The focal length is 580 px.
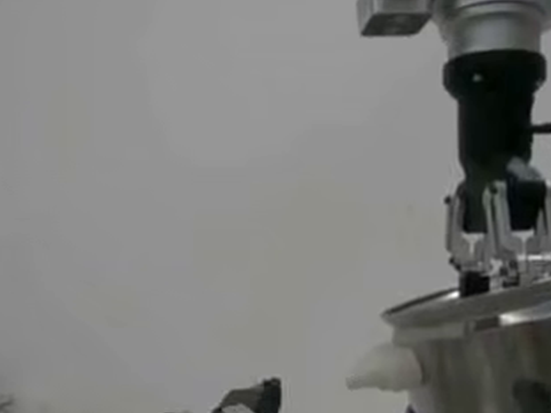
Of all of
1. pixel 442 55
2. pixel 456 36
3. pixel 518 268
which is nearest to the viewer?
pixel 518 268

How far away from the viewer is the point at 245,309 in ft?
2.318

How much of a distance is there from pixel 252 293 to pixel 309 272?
72mm

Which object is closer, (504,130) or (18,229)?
(504,130)

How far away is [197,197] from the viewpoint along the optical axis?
2.358 ft

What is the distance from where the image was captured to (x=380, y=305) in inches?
27.23

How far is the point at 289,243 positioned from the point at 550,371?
473 mm

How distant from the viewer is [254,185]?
713 mm

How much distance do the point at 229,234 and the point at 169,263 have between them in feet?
0.259

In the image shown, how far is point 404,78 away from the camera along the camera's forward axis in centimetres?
70.3

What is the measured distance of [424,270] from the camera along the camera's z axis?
2.260 feet

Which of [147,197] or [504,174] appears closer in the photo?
[504,174]

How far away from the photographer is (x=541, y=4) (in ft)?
1.149

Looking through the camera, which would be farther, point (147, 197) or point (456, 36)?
point (147, 197)

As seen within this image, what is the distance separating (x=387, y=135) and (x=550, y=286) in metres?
0.465

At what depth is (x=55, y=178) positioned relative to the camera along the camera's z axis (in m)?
0.737

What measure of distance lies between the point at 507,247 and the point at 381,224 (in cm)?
38.0

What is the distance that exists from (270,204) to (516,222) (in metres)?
0.413

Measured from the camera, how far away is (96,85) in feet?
2.419

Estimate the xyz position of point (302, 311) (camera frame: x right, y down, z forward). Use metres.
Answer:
(0.033, 0.126, 0.700)

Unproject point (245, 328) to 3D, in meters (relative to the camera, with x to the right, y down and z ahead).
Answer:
(-0.034, 0.147, 0.705)

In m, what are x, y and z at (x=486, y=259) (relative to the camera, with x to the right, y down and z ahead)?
(0.143, 0.036, 0.378)

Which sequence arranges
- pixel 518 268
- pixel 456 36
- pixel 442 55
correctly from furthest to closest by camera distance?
pixel 442 55 → pixel 456 36 → pixel 518 268
